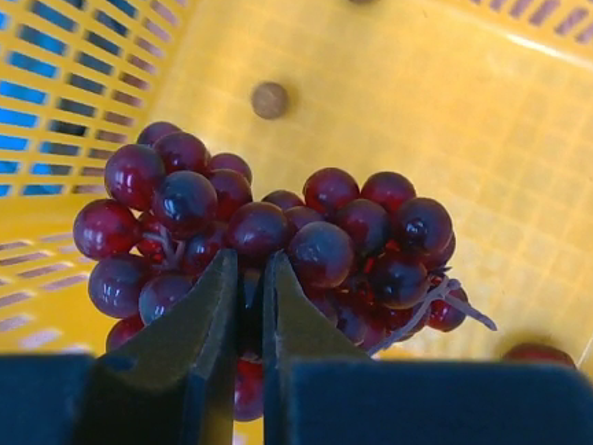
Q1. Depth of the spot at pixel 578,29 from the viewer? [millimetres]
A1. 344 millimeters.

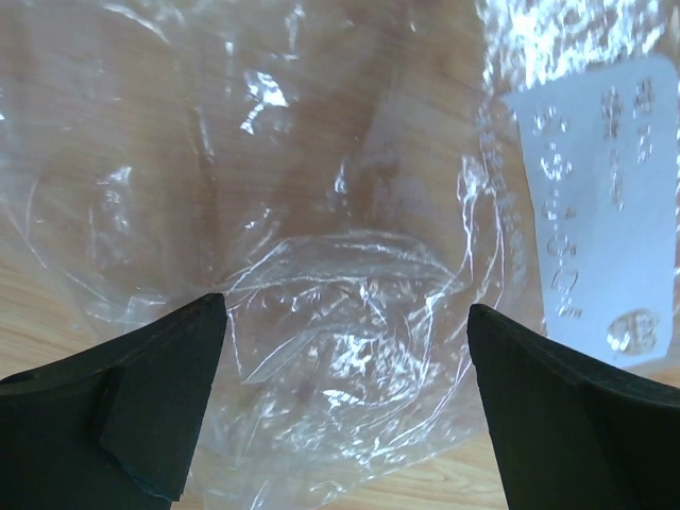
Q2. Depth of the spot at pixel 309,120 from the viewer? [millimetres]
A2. 137 millimeters.

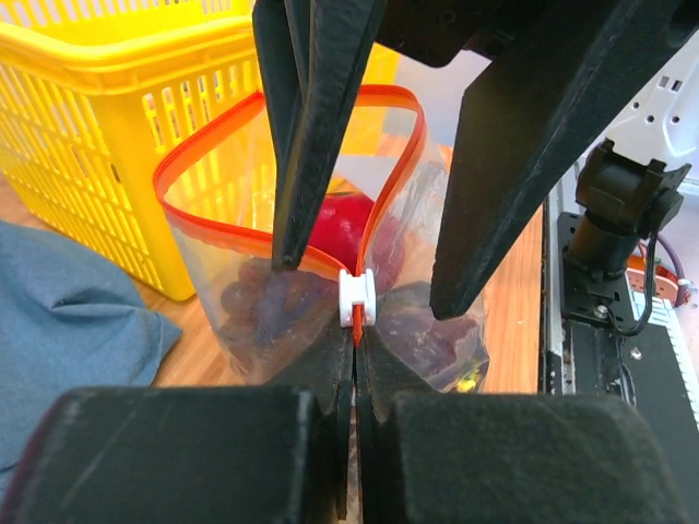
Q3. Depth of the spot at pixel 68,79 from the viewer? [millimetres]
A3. 239 millimeters.

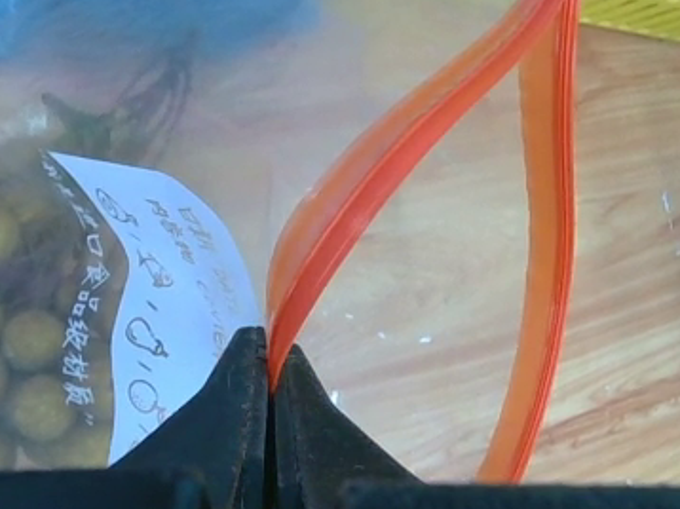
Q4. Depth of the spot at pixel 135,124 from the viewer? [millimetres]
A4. 355 millimeters.

